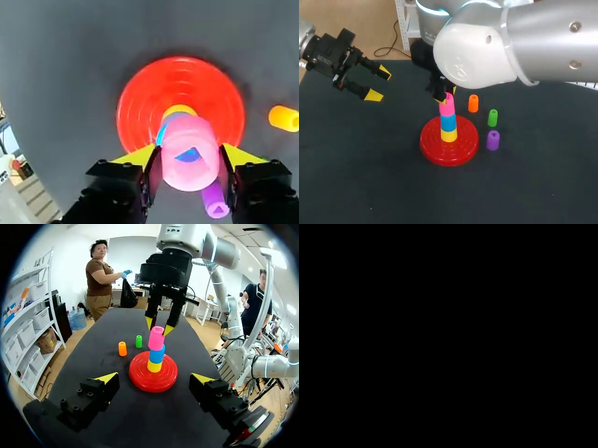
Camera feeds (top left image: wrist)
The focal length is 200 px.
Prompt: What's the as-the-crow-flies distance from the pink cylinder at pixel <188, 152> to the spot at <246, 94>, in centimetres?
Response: ~19.6 centimeters

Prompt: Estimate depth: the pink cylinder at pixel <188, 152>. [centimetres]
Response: ~10.6 centimeters

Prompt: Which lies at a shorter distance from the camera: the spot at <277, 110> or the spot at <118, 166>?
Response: the spot at <118, 166>

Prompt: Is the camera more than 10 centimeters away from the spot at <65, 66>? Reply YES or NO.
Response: YES

